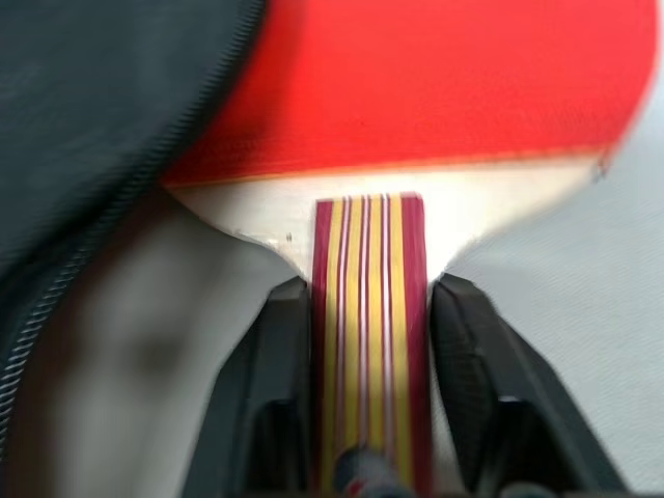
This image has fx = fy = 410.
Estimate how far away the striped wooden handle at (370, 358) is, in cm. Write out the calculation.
Real span ~ 5.5 cm
Opposite edges: (366, 196), (373, 447)
Span in pixels = sqrt((373 - 366)**2 + (447 - 196)**2) = 251 px
Distance from the camera = focal length * real span / span in pixels = 410 * 5.5 / 251 = 9.0 cm
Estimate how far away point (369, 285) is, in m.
0.087
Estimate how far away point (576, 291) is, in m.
0.112
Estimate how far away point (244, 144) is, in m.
0.113
